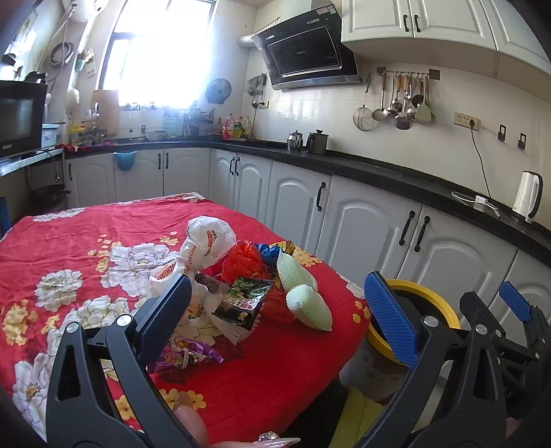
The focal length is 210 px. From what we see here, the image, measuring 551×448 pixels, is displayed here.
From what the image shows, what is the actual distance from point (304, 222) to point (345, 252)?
0.836 ft

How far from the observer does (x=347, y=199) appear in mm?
808

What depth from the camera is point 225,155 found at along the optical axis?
1526 mm

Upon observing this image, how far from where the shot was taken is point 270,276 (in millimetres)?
342

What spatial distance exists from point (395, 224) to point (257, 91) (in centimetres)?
200.8

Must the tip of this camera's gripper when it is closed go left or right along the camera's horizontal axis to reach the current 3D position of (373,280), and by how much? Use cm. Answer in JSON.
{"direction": "right", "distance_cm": 5.1}

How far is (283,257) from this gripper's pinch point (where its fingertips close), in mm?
191

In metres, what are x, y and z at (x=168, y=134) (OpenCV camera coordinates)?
(-1.014, -0.807, 1.731)

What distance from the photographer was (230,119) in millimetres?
1886

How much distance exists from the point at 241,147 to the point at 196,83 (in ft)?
4.194

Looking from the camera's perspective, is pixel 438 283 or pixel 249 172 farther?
pixel 249 172

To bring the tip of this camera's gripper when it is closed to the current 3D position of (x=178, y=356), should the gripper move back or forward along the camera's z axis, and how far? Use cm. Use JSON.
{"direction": "forward", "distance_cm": 4.2}

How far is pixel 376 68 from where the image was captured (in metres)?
1.018

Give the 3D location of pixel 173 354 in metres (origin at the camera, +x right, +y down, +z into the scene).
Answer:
(-0.107, 0.143, 0.172)

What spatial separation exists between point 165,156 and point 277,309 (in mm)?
1597

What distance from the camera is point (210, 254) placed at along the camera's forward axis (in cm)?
26.7

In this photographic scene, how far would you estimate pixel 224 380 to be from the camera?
0.175 metres

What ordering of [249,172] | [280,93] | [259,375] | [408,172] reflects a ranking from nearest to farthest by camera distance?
[259,375] → [408,172] → [249,172] → [280,93]

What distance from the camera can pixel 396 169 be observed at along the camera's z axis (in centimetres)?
109.6

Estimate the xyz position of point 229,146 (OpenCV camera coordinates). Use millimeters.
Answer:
(-326, -515, 1424)

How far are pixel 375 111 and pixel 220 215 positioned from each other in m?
1.160

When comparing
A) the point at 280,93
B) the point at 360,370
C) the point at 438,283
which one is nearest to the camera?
the point at 360,370

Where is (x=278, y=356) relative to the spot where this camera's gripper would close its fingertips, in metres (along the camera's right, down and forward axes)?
(0.004, 0.132, 0.090)

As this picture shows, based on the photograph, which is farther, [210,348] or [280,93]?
[280,93]

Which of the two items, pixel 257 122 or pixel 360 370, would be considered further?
pixel 257 122

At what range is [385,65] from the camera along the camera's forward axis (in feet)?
3.174

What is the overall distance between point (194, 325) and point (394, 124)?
137.2 cm
